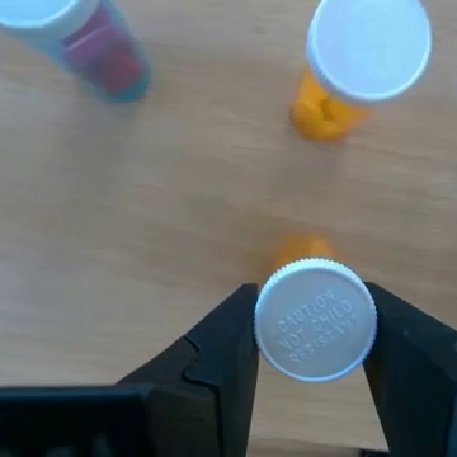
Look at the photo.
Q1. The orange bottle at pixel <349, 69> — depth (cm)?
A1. The camera is 8.6 cm from the orange bottle at pixel <349, 69>.

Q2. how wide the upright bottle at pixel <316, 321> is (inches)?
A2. About 1.0 in across.

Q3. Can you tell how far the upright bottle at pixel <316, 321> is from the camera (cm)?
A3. Around 8.9 cm.

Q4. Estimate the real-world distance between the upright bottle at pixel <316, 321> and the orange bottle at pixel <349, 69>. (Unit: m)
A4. Roughly 0.054 m in a straight line.

